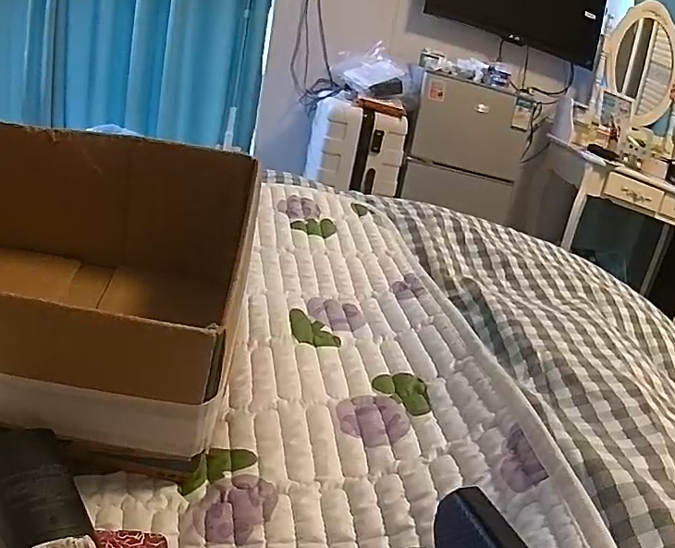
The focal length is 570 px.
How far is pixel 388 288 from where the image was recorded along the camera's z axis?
460 mm

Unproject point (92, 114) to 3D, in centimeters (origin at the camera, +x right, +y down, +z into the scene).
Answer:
(-97.0, -67.5, 211.4)

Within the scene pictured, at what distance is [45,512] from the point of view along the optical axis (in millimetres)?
199

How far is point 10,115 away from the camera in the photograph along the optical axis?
1862 mm

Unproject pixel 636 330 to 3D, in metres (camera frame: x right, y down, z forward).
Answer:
(0.272, 0.043, 0.460)

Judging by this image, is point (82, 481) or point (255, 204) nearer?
point (82, 481)

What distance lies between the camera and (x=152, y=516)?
0.842 ft

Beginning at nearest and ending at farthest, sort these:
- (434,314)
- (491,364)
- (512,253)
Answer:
(491,364) → (434,314) → (512,253)

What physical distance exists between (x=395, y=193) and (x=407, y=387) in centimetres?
158.4

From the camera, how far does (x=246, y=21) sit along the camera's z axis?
2.060 meters

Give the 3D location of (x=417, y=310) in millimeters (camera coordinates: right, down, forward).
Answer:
(60, 26, 425)

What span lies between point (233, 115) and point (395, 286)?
1898mm

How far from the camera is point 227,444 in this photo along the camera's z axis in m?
0.300

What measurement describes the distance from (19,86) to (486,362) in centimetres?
217.4

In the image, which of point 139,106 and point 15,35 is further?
point 139,106

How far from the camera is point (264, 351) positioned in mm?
372

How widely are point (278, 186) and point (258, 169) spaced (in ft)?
0.736

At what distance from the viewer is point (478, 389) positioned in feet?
1.032

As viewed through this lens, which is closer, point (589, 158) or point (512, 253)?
point (512, 253)

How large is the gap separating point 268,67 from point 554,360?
1953 mm

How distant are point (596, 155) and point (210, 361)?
6.173 feet

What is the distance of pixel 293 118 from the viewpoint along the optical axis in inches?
84.47

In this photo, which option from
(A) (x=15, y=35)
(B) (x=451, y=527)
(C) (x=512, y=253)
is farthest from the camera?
(A) (x=15, y=35)
